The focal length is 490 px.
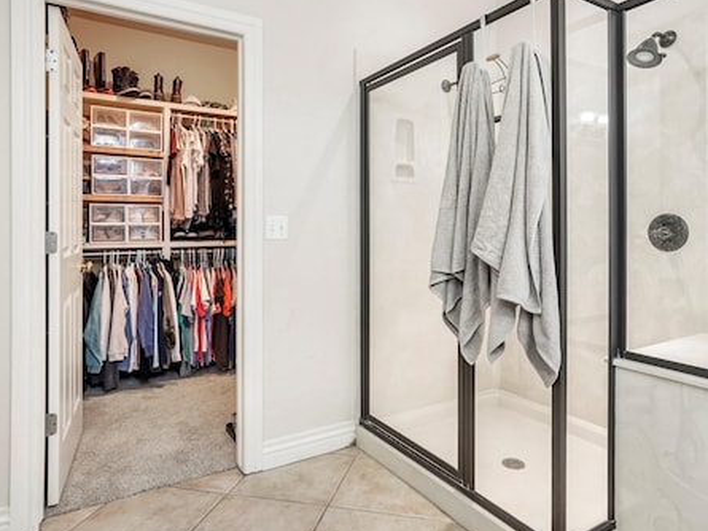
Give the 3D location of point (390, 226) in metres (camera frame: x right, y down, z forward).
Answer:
(0.18, -0.19, 2.37)

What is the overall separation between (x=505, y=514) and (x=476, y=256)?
2.95 ft

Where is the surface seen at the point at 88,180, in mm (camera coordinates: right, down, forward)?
(-1912, -622, 3612)

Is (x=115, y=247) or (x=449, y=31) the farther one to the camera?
(x=115, y=247)

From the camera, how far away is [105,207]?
3669mm

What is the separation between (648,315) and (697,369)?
0.81 feet

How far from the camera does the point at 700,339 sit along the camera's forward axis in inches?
61.9

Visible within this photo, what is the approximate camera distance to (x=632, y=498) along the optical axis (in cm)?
162

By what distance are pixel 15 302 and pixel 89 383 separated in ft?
6.75

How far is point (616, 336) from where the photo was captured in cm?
167

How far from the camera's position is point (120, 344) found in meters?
3.50

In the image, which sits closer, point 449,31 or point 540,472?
point 540,472

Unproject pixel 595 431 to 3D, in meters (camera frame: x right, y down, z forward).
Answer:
(0.84, 0.57, 1.68)

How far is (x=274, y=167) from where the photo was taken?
233cm

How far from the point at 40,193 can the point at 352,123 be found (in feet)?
4.64

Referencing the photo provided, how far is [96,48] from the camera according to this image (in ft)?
12.7

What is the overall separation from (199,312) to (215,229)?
73 centimetres

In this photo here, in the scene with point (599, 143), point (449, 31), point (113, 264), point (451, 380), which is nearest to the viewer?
point (599, 143)

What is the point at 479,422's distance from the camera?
1944 mm

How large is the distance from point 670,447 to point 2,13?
8.82 ft

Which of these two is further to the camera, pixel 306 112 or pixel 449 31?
pixel 449 31

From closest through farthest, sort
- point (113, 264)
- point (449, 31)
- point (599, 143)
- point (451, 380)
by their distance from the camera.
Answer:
1. point (599, 143)
2. point (451, 380)
3. point (449, 31)
4. point (113, 264)

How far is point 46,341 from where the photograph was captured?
1960 mm
